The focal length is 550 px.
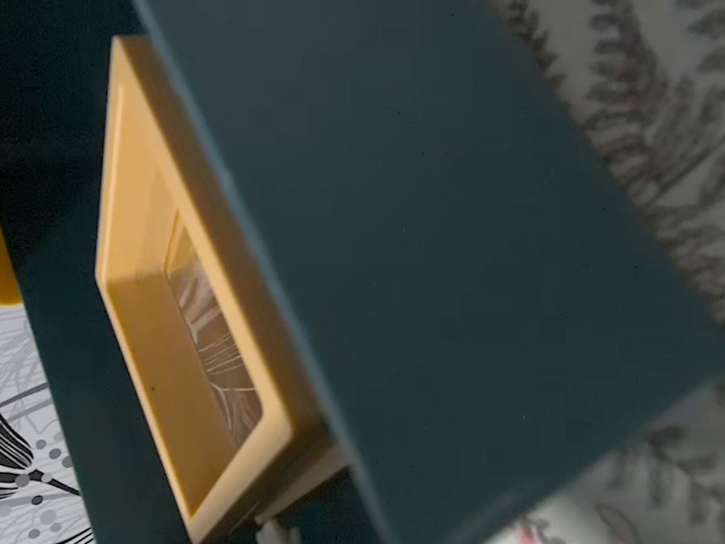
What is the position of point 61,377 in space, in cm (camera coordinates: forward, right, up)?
(20.1, -11.2, -3.7)

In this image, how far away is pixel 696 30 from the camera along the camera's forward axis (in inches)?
2.95

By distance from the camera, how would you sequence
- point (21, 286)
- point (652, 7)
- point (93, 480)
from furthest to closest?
point (21, 286), point (93, 480), point (652, 7)

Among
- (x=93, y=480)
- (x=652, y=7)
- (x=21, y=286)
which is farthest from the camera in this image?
(x=21, y=286)

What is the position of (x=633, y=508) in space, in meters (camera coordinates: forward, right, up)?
(0.090, 0.045, -0.037)

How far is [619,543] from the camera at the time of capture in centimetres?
9.3

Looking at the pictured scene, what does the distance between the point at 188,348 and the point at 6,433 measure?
52.1 cm

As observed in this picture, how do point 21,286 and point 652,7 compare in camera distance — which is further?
point 21,286

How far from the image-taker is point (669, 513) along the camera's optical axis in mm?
85

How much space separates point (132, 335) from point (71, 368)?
0.05 m

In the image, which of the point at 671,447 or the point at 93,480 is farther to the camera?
the point at 93,480

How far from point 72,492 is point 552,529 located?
24.51 inches

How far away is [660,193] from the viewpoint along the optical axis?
8.1cm

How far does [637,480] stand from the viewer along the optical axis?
8.9 centimetres

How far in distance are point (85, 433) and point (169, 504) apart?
3.9 cm

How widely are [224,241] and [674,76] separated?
0.07 meters

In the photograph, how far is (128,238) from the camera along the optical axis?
0.532ft

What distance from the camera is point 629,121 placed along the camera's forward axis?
8.3 cm

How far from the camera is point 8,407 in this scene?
1.865 ft

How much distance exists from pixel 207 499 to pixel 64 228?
0.14 m

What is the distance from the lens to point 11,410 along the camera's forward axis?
569 mm

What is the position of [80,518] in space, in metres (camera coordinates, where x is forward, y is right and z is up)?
(0.582, -0.310, -0.252)
